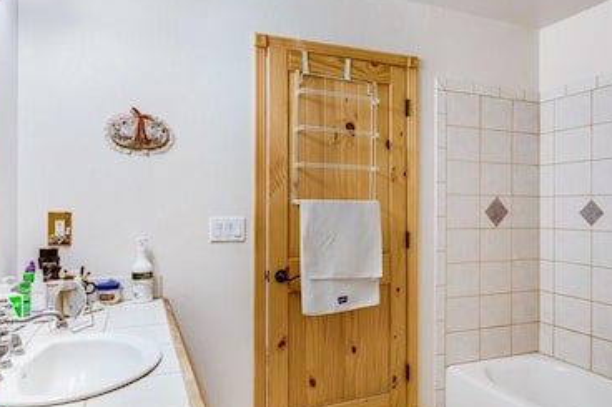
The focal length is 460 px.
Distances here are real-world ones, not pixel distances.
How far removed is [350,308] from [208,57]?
1.36m

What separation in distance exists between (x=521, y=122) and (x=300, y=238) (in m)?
1.57

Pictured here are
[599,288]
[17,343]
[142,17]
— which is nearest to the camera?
[17,343]

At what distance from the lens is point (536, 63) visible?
9.30ft

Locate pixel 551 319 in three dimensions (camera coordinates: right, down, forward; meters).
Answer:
(1.47, 0.70, 2.72)

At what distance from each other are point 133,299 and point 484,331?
1.91 meters

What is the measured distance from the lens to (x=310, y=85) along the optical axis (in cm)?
228

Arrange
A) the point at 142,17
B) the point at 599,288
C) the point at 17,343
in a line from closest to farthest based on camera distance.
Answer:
the point at 17,343 → the point at 142,17 → the point at 599,288

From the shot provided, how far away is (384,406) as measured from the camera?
2.44 metres

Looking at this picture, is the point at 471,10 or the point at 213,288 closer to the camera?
the point at 213,288

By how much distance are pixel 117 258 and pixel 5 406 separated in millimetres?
1053

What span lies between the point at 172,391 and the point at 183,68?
147 cm

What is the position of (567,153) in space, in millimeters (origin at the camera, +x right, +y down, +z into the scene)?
(1524, -290, 2620)

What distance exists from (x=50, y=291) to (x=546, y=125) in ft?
8.92

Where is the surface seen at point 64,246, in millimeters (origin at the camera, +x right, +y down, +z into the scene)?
(-972, 174, 1926)

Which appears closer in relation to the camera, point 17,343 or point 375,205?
point 17,343

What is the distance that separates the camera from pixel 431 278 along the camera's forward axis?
8.32 feet

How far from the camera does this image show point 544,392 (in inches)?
102

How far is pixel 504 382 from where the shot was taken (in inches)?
100

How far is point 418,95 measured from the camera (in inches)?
98.1

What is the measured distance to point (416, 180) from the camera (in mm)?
2480

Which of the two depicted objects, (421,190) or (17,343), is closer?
(17,343)

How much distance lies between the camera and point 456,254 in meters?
2.58
